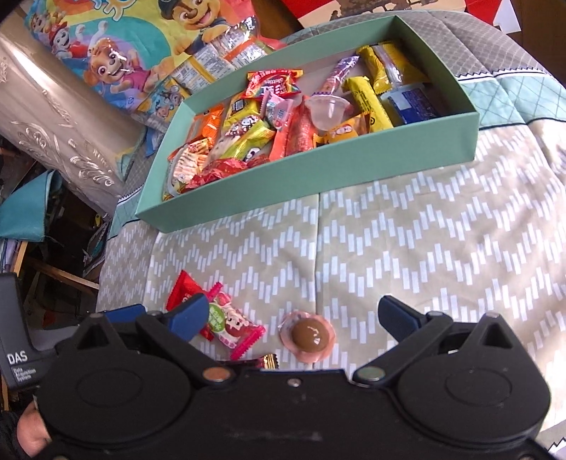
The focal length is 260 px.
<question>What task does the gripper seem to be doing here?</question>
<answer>Sorting or picking up wrapped sweets</answer>
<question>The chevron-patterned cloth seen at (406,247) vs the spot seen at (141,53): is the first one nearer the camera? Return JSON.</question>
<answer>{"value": true}</answer>
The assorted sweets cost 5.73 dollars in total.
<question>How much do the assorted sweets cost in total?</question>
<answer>The assorted sweets cost 5.73 dollars in total.</answer>
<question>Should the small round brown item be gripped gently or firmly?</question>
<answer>Gently</answer>
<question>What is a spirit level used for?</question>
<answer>Checking if a surface is level</answer>
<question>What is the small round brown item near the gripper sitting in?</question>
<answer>A pink wrapper or cup</answer>
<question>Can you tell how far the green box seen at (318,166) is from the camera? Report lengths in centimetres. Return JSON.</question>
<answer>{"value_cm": 21.0}</answer>
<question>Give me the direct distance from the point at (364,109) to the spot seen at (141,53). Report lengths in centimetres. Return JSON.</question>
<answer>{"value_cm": 42.7}</answer>
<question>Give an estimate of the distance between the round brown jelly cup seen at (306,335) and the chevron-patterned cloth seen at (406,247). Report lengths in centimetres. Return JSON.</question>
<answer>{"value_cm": 10.1}</answer>
